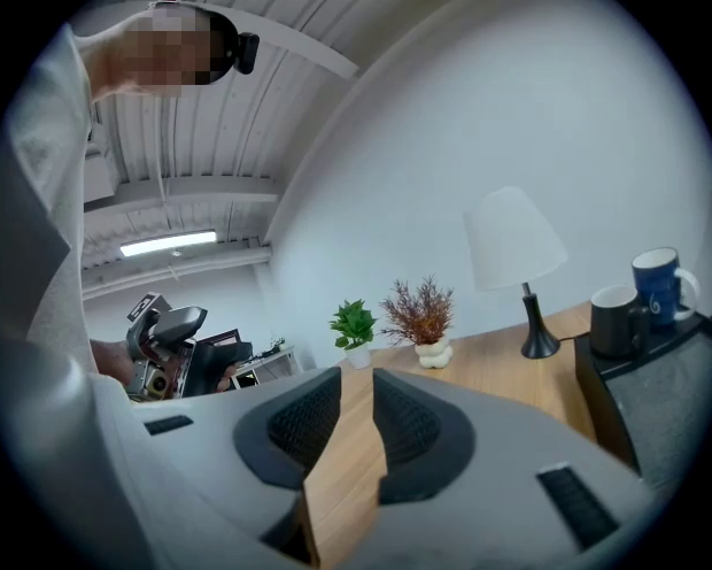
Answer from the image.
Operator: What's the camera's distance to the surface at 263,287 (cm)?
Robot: 336.5
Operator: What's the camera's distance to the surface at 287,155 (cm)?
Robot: 173.2
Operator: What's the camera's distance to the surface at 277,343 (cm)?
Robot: 285.3
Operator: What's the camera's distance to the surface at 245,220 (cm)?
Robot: 275.2
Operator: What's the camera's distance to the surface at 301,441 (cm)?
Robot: 6.4
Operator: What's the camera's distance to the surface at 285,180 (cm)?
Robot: 190.5
